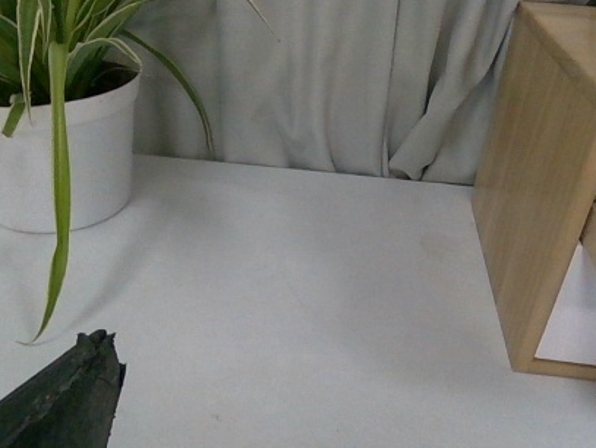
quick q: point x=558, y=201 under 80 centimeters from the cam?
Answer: Yes
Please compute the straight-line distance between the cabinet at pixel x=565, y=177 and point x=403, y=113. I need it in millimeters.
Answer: 274 millimeters
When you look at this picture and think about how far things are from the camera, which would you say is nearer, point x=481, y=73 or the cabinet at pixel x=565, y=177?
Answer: The cabinet at pixel x=565, y=177
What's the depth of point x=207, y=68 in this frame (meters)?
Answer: 0.623 meters
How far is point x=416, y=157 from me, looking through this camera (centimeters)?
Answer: 64.1 centimeters
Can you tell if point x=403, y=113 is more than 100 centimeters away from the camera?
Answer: No
